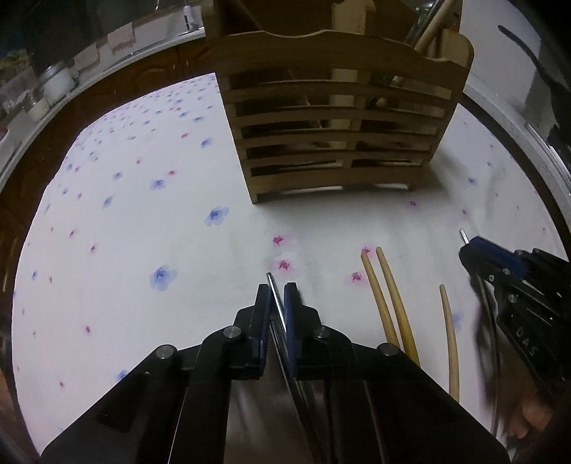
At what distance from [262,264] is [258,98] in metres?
0.10

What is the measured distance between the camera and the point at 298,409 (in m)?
0.09

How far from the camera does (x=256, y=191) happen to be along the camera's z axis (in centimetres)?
15.2

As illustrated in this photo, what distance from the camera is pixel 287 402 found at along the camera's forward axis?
93 mm

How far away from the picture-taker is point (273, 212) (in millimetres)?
156

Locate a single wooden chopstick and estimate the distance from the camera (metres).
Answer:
[450, 339], 0.098 metres

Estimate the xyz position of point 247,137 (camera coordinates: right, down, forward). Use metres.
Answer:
(-0.015, -0.054, 0.113)

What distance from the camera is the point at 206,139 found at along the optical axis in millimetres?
209

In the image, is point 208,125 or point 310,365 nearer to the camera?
point 310,365

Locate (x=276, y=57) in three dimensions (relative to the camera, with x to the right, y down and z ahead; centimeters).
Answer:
(0.1, -7.8, 7.4)

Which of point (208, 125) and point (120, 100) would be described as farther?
point (120, 100)

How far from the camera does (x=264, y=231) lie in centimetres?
14.8

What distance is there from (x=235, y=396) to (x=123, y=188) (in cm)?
20.9

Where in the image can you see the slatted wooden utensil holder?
(339,143)

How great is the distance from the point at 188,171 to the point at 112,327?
0.482 ft

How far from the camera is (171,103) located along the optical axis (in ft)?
0.91

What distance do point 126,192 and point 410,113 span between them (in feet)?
0.80

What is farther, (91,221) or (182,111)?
(182,111)

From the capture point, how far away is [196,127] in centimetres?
22.5

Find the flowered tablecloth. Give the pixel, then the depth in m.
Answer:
(143, 214), 0.163 m
